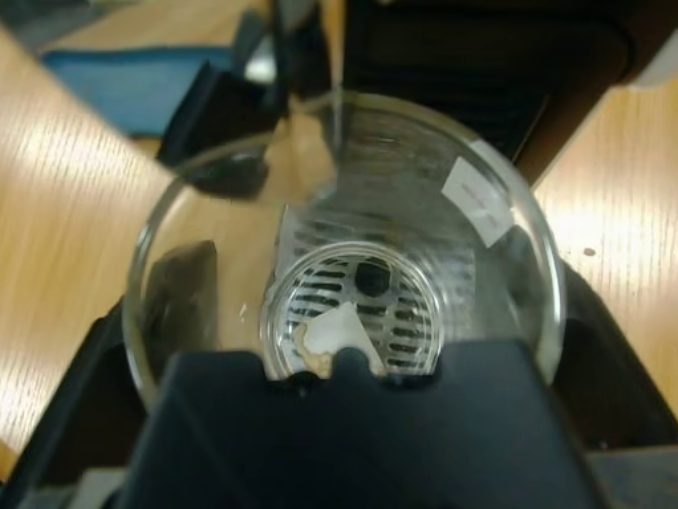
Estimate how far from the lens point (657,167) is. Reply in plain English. In camera coordinates, point (657,167) has a depth of 16.7 centimeters.
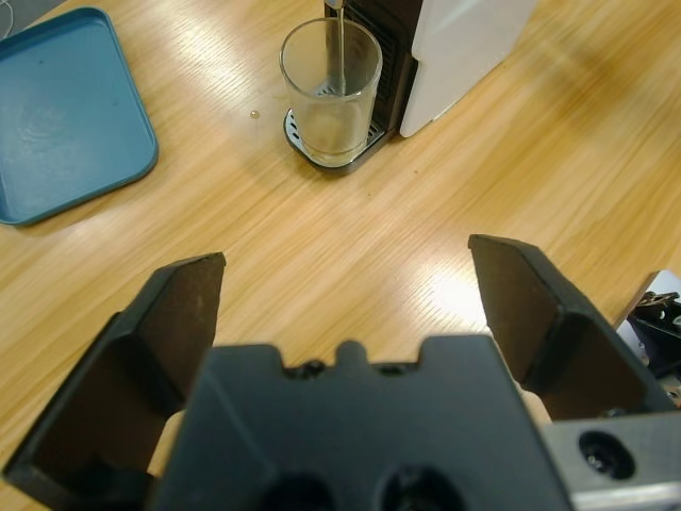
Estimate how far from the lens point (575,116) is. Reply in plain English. In camera coordinates, point (575,116) has a depth of 35.1 centimeters.
